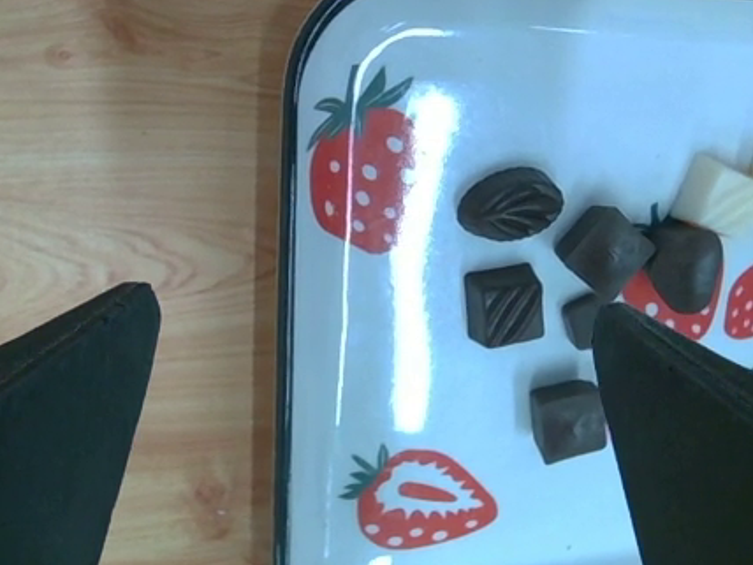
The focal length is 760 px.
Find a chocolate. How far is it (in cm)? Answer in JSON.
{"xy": [509, 206], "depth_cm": 26.3}
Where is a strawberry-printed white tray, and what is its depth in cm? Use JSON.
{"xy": [479, 66], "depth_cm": 25.9}
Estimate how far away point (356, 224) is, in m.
0.265
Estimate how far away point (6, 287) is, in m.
0.248
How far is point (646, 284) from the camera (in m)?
0.299
